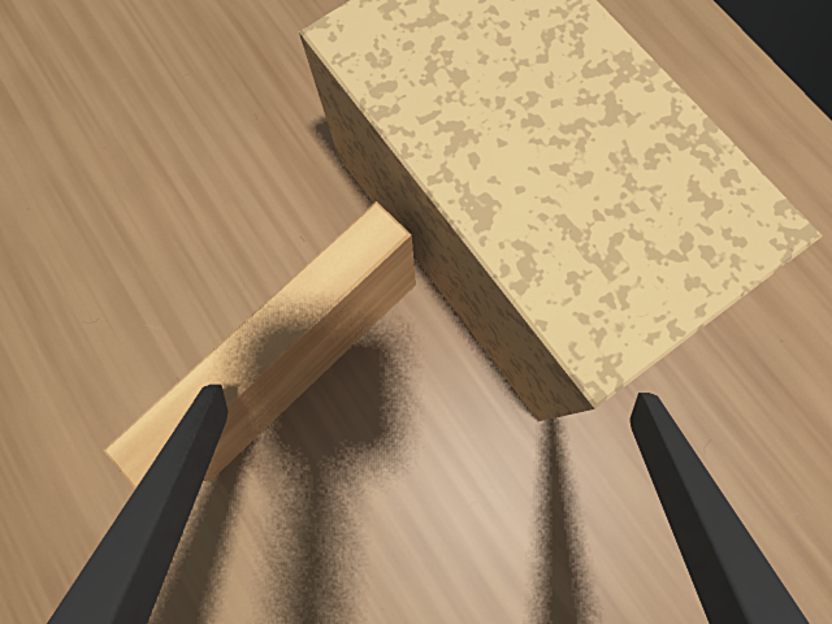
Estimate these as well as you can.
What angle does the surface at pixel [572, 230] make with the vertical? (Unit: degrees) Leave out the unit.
90
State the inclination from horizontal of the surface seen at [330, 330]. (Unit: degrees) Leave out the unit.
90
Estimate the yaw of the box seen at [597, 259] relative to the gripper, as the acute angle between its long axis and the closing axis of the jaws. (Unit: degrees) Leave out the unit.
53
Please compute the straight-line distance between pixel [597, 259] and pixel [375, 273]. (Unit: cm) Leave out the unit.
5.4
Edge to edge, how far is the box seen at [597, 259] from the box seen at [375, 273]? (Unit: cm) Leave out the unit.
0.5
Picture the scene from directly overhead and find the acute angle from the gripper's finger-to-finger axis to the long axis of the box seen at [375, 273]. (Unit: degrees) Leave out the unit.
46
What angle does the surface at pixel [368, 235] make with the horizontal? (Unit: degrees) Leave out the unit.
0
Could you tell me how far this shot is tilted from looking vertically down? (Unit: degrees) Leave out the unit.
14
